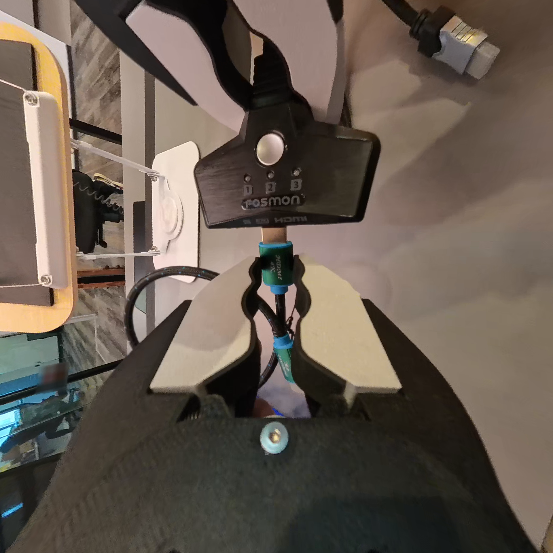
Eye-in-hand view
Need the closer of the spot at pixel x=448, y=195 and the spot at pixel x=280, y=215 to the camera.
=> the spot at pixel x=280, y=215
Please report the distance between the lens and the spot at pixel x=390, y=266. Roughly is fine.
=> around 19cm
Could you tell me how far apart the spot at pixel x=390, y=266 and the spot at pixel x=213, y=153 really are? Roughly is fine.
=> around 16cm
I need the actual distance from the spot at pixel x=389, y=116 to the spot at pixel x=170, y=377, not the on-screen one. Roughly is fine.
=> around 23cm
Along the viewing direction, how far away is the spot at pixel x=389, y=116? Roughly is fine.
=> around 19cm
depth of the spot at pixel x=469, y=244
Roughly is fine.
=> around 16cm
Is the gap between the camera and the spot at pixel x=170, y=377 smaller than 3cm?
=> no
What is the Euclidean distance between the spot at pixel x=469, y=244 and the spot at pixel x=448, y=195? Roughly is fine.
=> around 4cm
